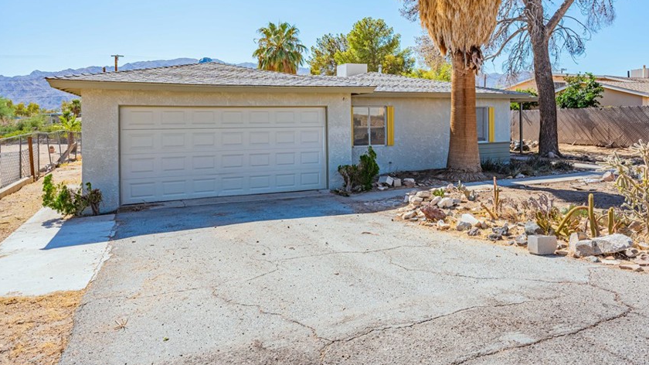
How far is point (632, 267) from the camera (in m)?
5.32
